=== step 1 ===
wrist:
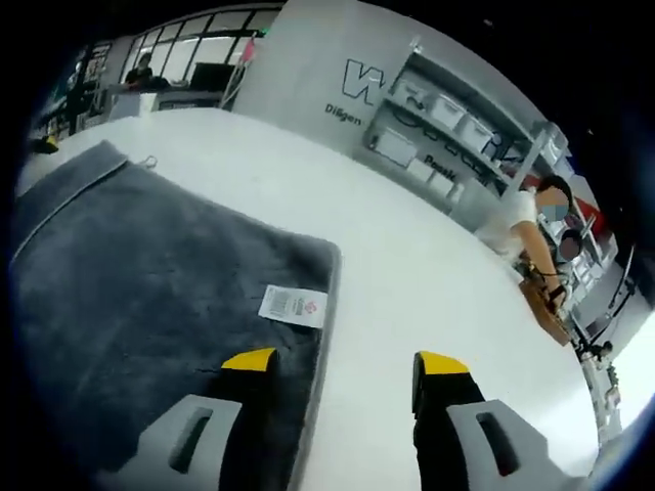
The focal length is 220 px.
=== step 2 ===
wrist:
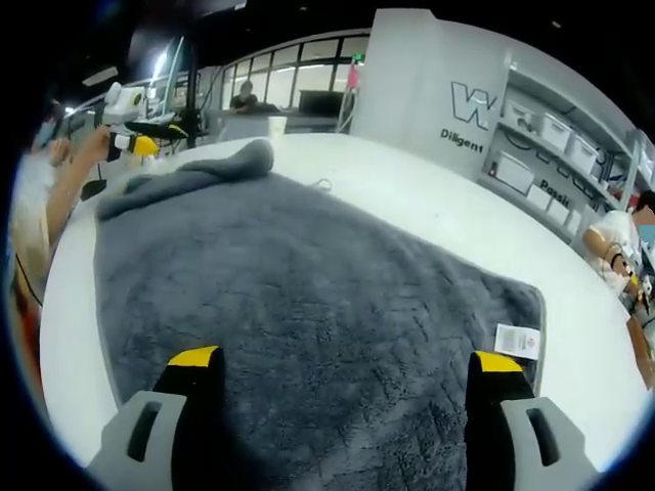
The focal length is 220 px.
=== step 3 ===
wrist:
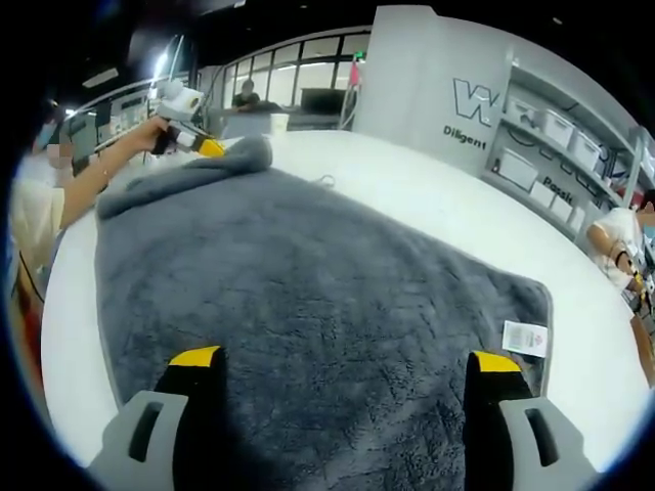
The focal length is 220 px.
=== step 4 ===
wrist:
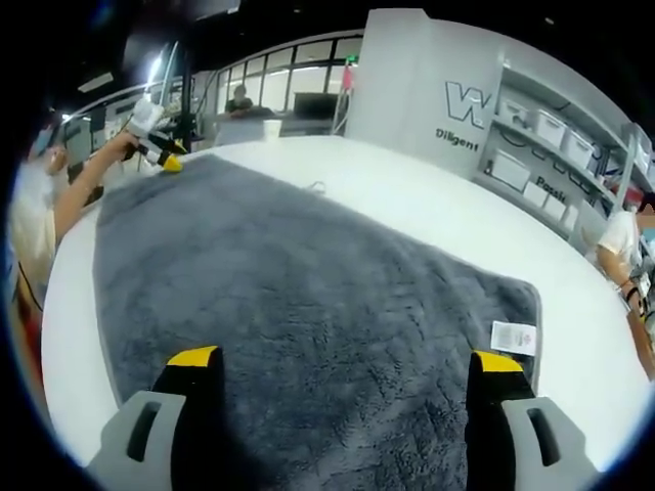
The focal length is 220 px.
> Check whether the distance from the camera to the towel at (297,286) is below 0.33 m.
yes
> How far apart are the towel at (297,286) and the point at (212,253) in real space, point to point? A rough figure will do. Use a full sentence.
The distance of the towel at (297,286) from the point at (212,253) is about 0.09 m.
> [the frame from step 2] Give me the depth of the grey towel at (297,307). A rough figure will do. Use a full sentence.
Measured from the camera, the grey towel at (297,307) is 0.15 m away.
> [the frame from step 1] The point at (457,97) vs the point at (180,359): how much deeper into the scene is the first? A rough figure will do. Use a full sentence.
The front-to-back separation from the point at (180,359) back to the point at (457,97) is 1.58 m.
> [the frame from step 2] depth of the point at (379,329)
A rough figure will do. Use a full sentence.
The z-distance from the camera to the point at (379,329) is 0.15 m.
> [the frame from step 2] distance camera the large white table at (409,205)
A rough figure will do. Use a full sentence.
The estimated depth of the large white table at (409,205) from the camera is 0.35 m.
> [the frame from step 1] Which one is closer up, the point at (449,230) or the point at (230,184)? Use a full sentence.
Of the point at (449,230) and the point at (230,184), the lower depth value goes to the point at (230,184).
